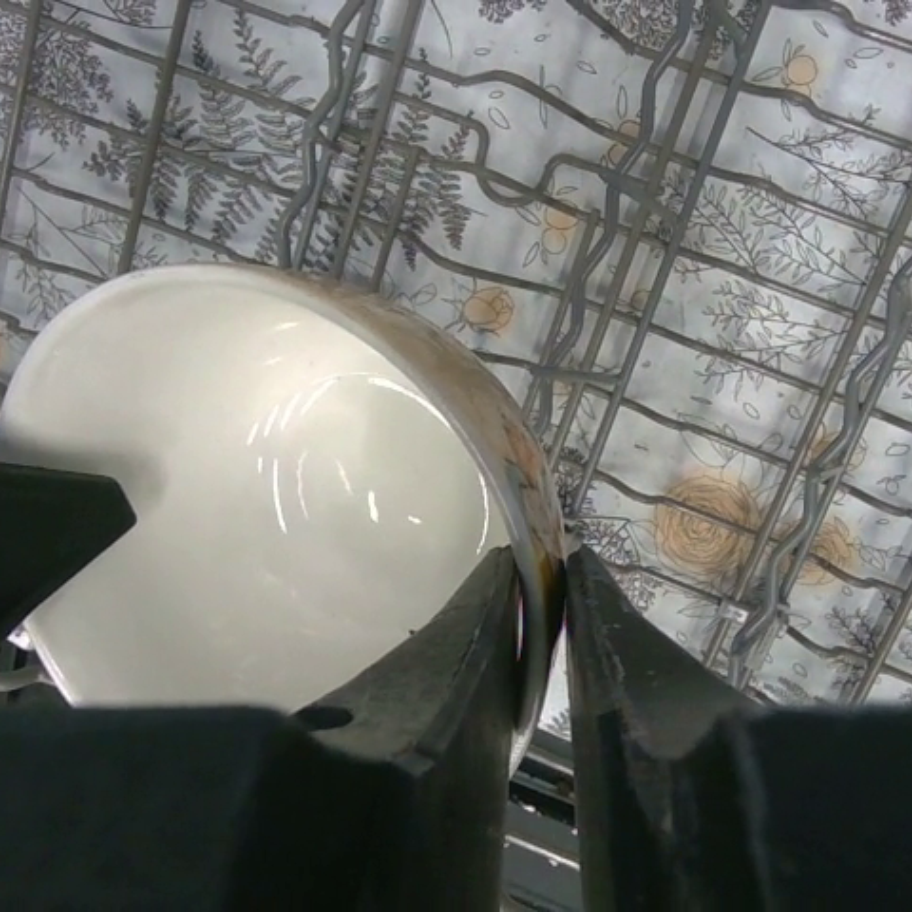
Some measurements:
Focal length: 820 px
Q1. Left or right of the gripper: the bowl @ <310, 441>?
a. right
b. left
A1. b.

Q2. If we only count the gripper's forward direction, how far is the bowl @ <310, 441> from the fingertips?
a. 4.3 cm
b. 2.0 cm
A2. a.

